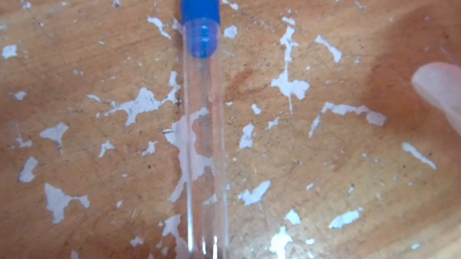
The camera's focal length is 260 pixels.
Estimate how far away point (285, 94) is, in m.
0.112
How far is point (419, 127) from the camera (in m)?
0.120
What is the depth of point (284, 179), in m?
0.107
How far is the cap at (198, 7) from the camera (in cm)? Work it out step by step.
True span: about 1.6 cm
Opposite edges: (180, 7), (218, 7)
Span in the image = 218 - 180 = 38 px
Distance = focal length * true span / span in the image = 260 * 1.6 / 38 = 10.9 cm
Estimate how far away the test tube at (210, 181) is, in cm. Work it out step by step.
True span: about 1.5 cm
Opposite edges: (187, 183), (225, 181)
Span in the image = sqrt((225 - 187)^2 + (183 - 181)^2) = 38 px
Distance = focal length * true span / span in the image = 260 * 1.5 / 38 = 10.3 cm
